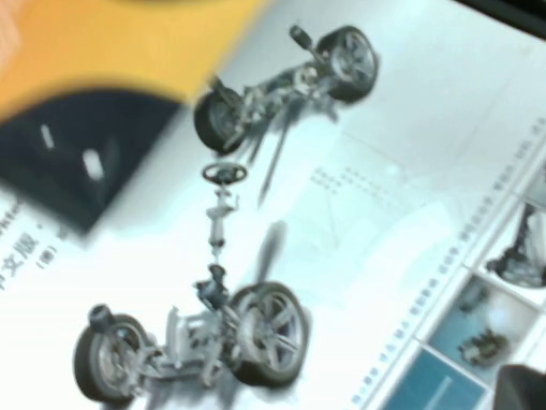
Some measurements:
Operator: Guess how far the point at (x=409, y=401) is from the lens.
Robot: 7.2in
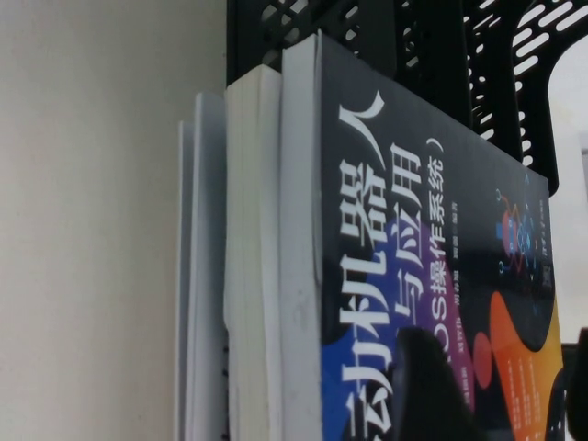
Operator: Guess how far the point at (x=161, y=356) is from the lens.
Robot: 10.4in
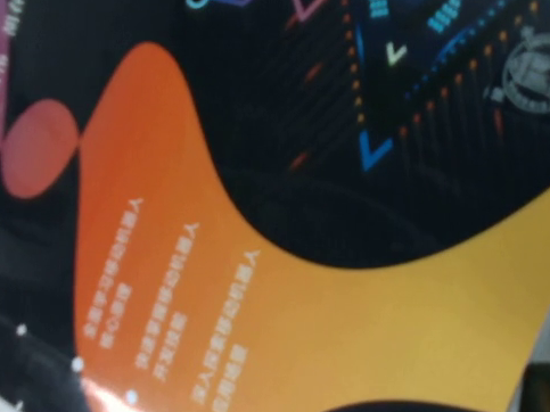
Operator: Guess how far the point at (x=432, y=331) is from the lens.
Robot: 4.7in
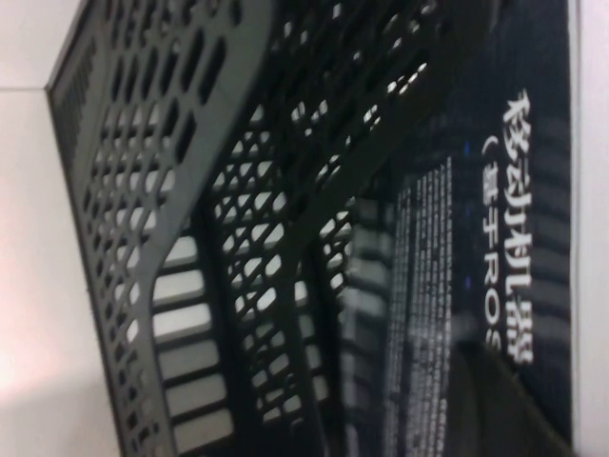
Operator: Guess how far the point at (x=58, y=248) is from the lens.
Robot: 15.3in
